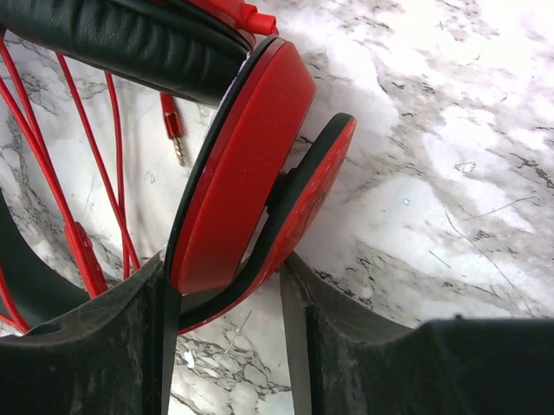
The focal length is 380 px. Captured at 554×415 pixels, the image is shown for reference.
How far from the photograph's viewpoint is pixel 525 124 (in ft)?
0.461

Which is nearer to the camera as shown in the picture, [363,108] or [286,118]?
[286,118]

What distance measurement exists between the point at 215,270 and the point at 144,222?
0.317 ft

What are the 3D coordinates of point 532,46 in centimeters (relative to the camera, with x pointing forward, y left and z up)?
(13.9, -8.9, 5.6)

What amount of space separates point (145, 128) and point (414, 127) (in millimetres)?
126

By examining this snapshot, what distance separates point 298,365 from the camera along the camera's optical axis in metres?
0.095

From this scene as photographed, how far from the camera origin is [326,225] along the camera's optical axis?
0.163 metres

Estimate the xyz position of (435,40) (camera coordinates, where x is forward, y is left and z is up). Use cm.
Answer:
(14.7, -6.0, 6.3)

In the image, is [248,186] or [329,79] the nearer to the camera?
[248,186]

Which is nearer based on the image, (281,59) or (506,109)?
(281,59)

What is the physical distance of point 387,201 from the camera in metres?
0.155

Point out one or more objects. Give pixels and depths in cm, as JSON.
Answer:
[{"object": "red earcup", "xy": [242, 164], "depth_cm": 9.9}]

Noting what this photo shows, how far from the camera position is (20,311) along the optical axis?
0.160 meters

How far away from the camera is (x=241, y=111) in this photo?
0.095 meters

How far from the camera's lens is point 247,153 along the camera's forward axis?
99 mm

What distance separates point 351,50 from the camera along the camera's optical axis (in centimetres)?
15.6

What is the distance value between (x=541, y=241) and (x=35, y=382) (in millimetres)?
157
